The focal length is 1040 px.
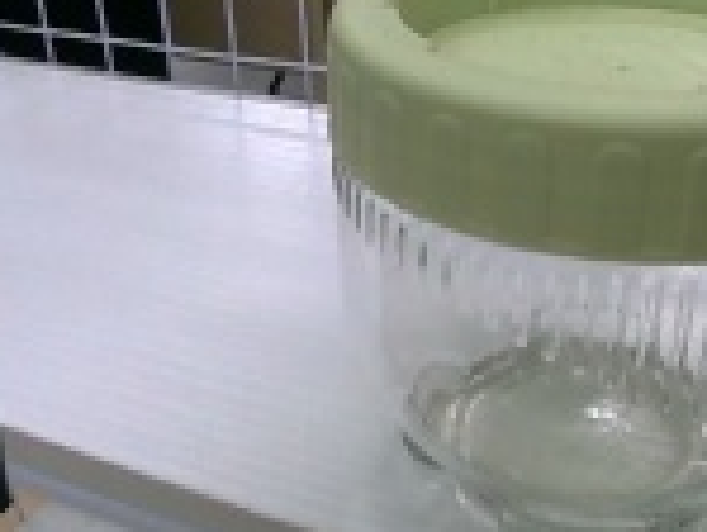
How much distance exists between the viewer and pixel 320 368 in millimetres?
192

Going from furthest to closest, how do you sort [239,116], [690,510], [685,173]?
[239,116], [690,510], [685,173]

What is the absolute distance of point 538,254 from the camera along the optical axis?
0.370ft

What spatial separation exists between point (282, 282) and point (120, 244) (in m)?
0.042

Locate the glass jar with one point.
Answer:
(623,377)

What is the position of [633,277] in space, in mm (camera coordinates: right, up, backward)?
(30, -1, -111)

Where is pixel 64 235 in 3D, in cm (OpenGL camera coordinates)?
(-6.7, 0.7, -24.3)

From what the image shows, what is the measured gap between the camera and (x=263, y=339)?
0.202 meters

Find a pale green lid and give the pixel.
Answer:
(638, 92)

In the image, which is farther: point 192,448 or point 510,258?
point 192,448

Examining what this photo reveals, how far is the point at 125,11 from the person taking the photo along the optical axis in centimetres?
126.8

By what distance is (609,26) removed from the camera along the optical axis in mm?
156

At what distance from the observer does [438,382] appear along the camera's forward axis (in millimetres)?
133

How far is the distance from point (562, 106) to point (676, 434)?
0.044 meters

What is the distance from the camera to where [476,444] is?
0.134 meters

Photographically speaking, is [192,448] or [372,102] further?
[192,448]

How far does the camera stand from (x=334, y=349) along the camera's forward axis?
7.76 inches

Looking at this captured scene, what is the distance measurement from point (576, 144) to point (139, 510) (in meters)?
0.106

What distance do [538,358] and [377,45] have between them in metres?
0.041
